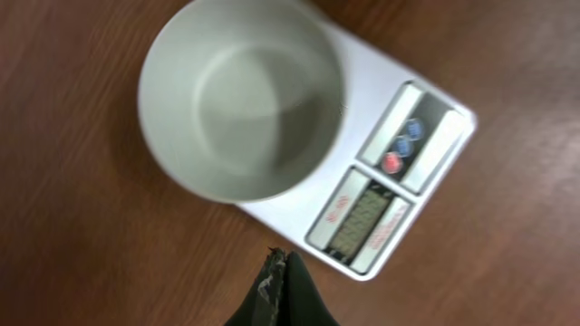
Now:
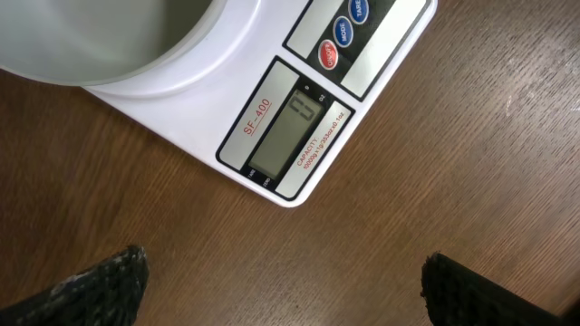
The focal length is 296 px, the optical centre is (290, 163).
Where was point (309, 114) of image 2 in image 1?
[376, 206]
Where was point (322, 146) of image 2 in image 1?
[387, 231]
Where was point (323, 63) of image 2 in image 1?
[386, 169]
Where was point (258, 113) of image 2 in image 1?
[337, 206]
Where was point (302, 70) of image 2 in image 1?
[370, 174]
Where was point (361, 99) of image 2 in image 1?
[417, 194]
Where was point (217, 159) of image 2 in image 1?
[305, 241]
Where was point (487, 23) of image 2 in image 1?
[517, 133]
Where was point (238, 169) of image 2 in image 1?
[321, 249]
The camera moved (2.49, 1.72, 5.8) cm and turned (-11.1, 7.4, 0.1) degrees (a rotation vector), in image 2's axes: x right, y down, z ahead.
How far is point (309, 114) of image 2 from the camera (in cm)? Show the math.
Match in image 1: (376, 206)
Lens distortion: small
Corrected for the turn = (376, 206) rotated by (11.1, -7.4, -0.1) degrees = (335, 148)
Shift in y = 148 - 114 = 34 px
Pixels from centre = 148 - 163 = -15 px
Depth = (focal length · move down - pixels from centre · move ahead) / shift = (296 · 1.72 - (-15) · 5.8) / 34 = (509.12 - (-87)) / 34 = 596.12 / 34 = 17.5 cm
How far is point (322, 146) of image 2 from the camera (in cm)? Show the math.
Match in image 1: (387, 231)
Lens distortion: small
Corrected for the turn = (387, 231) rotated by (11.1, -7.4, -0.1) degrees = (344, 171)
Shift in y = 171 - 146 = 25 px
Pixels from centre = 171 - 163 = 8 px
Depth = (focal length · move down - pixels from centre · move ahead) / shift = (296 · 1.72 - 8 · 5.8) / 25 = (509.12 - 46.4) / 25 = 462.72 / 25 = 18.5 cm
